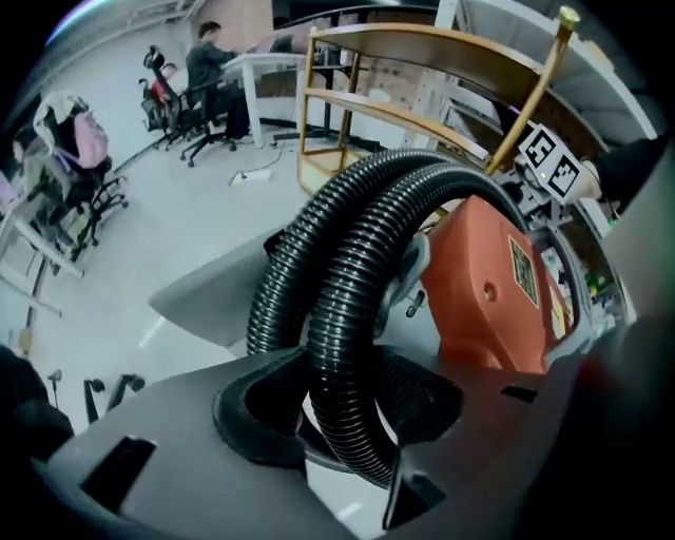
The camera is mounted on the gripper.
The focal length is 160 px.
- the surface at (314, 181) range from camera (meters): 0.65
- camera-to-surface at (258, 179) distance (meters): 0.83
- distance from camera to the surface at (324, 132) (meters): 1.07
